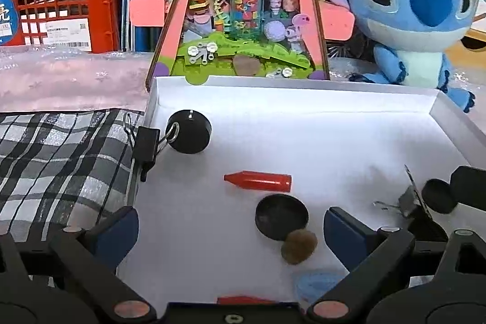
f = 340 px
Question: Ignore everything else; how wide is the brown ball at (299, 246)? Roughly is fine. Spell it out.
Answer: one inch

Question: closer to camera: the binder clip at (408, 199) or the brown ball at (299, 246)?
Answer: the brown ball

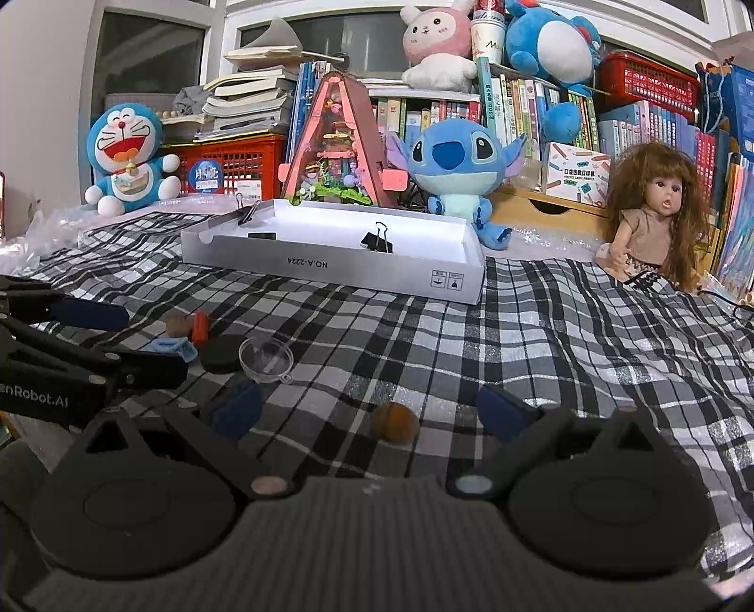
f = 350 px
Question: Ignore everything else; how wide is the brown nut at (395, 422)? Roughly is fine. Spell it out.
Answer: one inch

